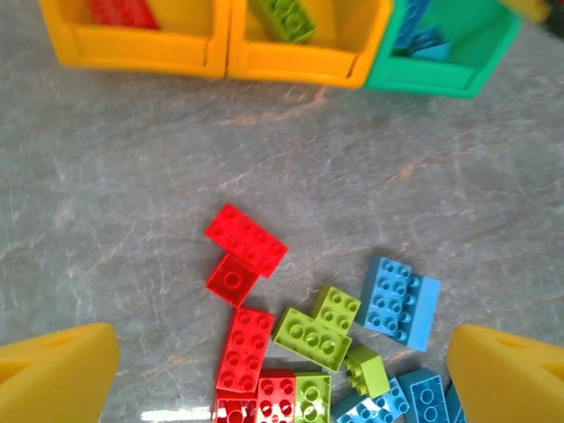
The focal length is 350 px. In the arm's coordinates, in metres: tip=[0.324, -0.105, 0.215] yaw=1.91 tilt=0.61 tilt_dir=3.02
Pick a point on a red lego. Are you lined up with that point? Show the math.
Red lego: pixel (232, 229)
Where the gripper would land if it went straight down: (214, 278)
Offset right in the picture ≈ 0.013 m
Offset up in the picture ≈ 0.039 m
Picture right, in the arm's axes = (cos(yaw), sin(yaw)) = (cos(1.91), sin(1.91)) = (-0.333, 0.943)
Picture up, in the arm's axes = (-sin(yaw), cos(yaw)) = (-0.943, -0.333)
Move = offset right × picture right + offset up × picture up = 0.013 × (-0.333, 0.943) + 0.039 × (-0.943, -0.333) = (-0.041, -0.001) m
Goal = tip + move = (0.324, -0.105) + (-0.041, -0.001) = (0.283, -0.106) m
Distance to move = √((-0.041)² + (-0.001)²) = 0.041 m
Lined up (within 0.02 m)? 0.041 ≥ 0.02, so no
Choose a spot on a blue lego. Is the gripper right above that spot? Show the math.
Blue lego: pixel (382, 297)
Where the gripper would land if it went straight down: (214, 278)
Offset right in the picture ≈ 0.146 m
Offset up in the picture ≈ -0.022 m
Picture right, in the arm's axes = (cos(yaw), sin(yaw)) = (cos(1.91), sin(1.91)) = (-0.333, 0.943)
Picture up, in the arm's axes = (-sin(yaw), cos(yaw)) = (-0.943, -0.333)
Move = offset right × picture right + offset up × picture up = 0.146 × (-0.333, 0.943) + (-0.022) × (-0.943, -0.333) = (-0.028, 0.145) m
Goal = tip + move = (0.324, -0.105) + (-0.028, 0.145) = (0.296, 0.040) m
Distance to move = √((-0.028)² + 0.145²) = 0.148 m
Lined up (within 0.02 m)? 0.148 ≥ 0.02, so no
